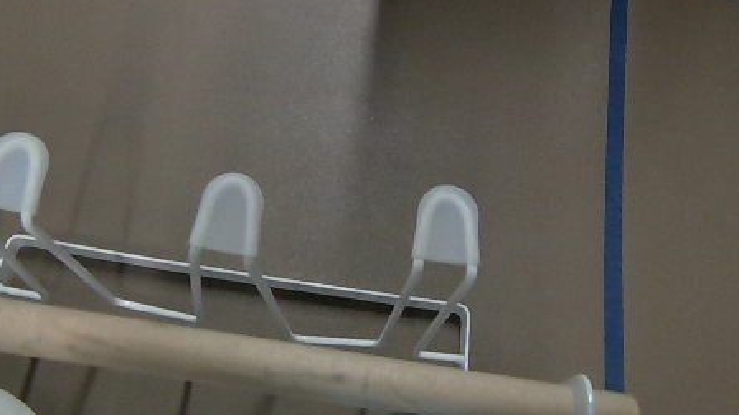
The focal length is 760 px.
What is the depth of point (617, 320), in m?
0.392
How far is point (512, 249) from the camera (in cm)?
40.3
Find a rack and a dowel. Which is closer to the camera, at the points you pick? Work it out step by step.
Rack: at (226, 216), depth ≈ 23.4 cm
Dowel: at (230, 358), depth ≈ 20.0 cm
Comparison: 20.0 < 23.4
Answer: dowel
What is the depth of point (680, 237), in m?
0.414
